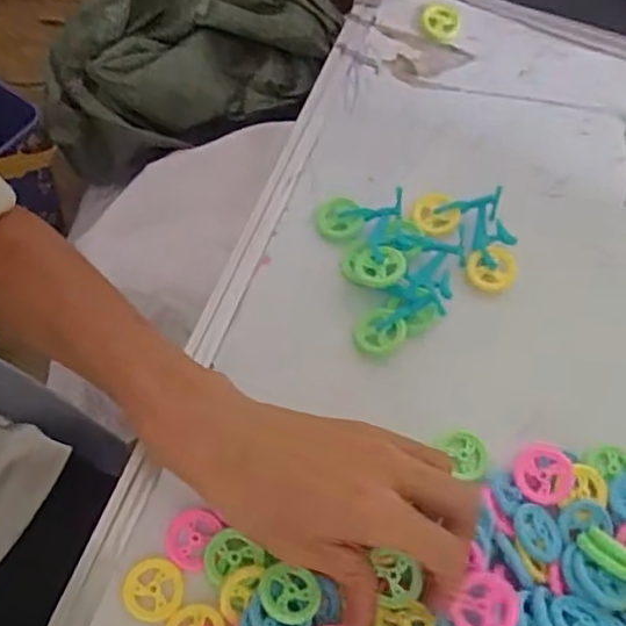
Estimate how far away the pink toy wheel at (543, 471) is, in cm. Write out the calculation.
Edge pixels: (512, 477), (574, 477)
Real size ≈ 3.3 cm
Size in pixels = 574 - 512 = 62 px
Focal length ≈ 680 px
Depth = focal length * real size / size in pixels = 680 * 3.3 / 62 = 36.2 cm
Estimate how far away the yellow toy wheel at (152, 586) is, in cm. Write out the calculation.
Edge pixels: (152, 556), (152, 624)
Real size ≈ 3.3 cm
Size in pixels = 624 - 556 = 68 px
Depth = focal length * real size / size in pixels = 680 * 3.3 / 68 = 33.0 cm
